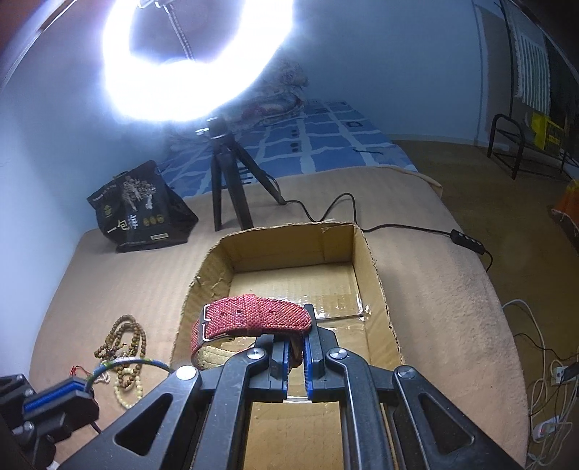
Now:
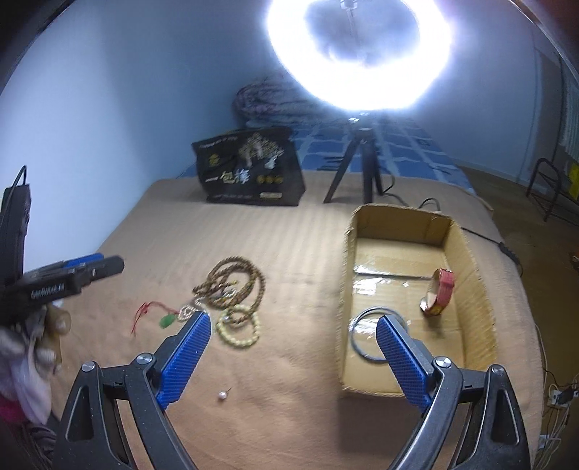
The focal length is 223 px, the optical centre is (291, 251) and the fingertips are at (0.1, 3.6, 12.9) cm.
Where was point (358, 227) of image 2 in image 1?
[230, 263]
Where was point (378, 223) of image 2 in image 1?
[253, 253]
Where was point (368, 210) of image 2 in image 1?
[231, 240]
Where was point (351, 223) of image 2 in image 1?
[201, 270]
